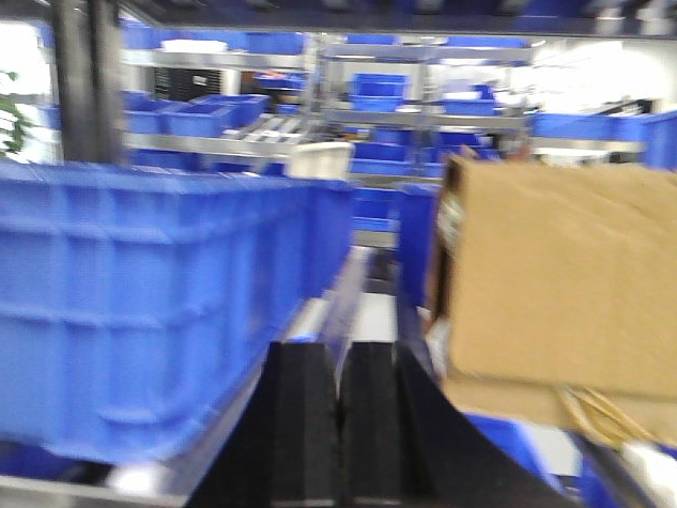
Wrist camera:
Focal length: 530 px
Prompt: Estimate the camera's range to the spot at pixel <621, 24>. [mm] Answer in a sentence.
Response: In camera coordinates, the spot at pixel <621, 24> has a depth of 951 millimetres.

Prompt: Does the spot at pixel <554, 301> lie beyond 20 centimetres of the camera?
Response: Yes

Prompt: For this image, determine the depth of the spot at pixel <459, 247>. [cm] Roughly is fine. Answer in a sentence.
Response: The distance from the camera to the spot at pixel <459, 247> is 38 centimetres.

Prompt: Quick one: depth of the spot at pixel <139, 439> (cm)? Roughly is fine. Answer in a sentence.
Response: The spot at pixel <139, 439> has a depth from the camera of 30 centimetres.

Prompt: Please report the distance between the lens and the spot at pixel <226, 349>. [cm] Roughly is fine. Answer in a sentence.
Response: The z-distance from the camera to the spot at pixel <226, 349> is 39 centimetres.

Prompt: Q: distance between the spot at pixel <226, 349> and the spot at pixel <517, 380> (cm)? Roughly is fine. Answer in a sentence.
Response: The spot at pixel <226, 349> and the spot at pixel <517, 380> are 21 centimetres apart.

